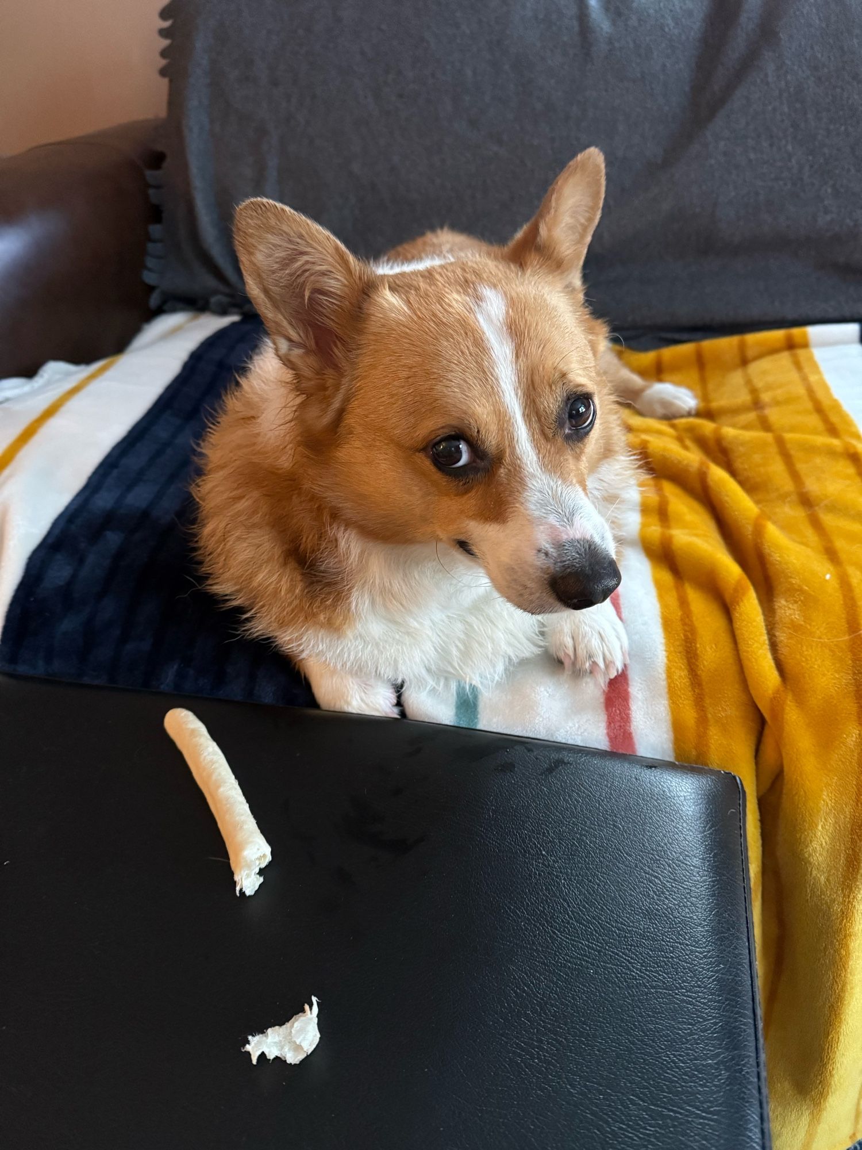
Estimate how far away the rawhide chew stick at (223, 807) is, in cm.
37.2
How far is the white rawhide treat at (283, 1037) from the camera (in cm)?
30.9
